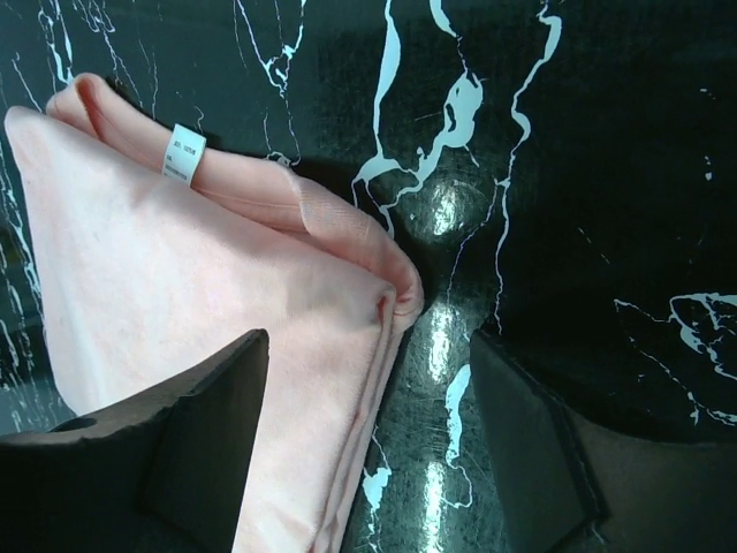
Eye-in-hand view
Operator: For the salmon-pink soft fabric t-shirt at x=157, y=267 to reach the white care label, which vertical direction in the image does it need to move? Answer in JSON.
Robot: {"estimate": "up"}
Operator: Is the gripper's fingertip position short of the salmon-pink soft fabric t-shirt at x=157, y=267 after moving 7 centimeters forward? Answer in JSON.
Robot: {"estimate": false}
Operator: What direction should the gripper shift laterally to get farther from the salmon-pink soft fabric t-shirt at x=157, y=267? Answer in JSON.
Robot: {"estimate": "right"}
